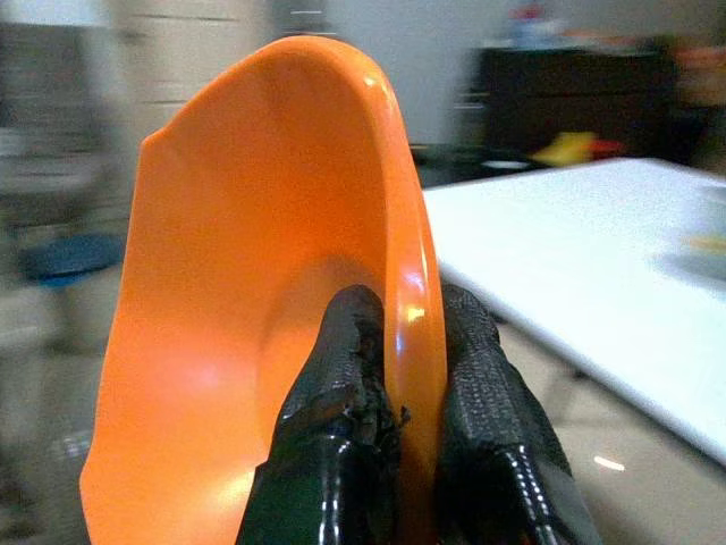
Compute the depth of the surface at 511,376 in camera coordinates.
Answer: Approximately 6.5 cm.
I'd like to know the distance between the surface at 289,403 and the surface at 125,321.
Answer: Roughly 13.3 cm.
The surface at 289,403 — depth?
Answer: The camera is 6.6 cm from the surface at 289,403.
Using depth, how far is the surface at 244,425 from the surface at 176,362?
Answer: Looks like 3.5 cm.
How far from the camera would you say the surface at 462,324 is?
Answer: Roughly 7.3 cm.
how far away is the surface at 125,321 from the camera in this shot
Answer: 17.3 cm.
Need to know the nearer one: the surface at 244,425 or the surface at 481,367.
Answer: The surface at 481,367 is closest.
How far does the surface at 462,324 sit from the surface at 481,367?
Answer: Best guess: 1.0 cm.
